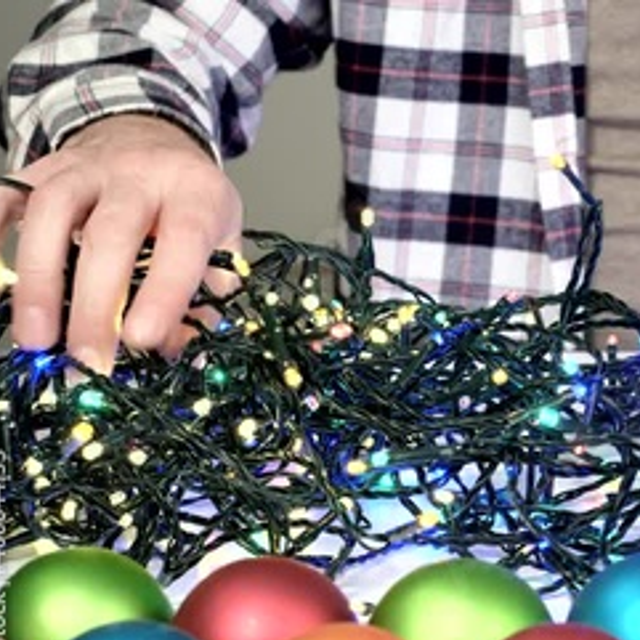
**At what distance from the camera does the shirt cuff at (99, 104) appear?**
4.6 ft

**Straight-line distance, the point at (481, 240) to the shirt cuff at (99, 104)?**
1.3 ft

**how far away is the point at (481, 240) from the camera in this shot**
5.8 ft

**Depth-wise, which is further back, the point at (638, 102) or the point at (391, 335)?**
the point at (638, 102)

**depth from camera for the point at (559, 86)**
5.5 ft

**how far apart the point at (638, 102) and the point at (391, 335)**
1.6 ft

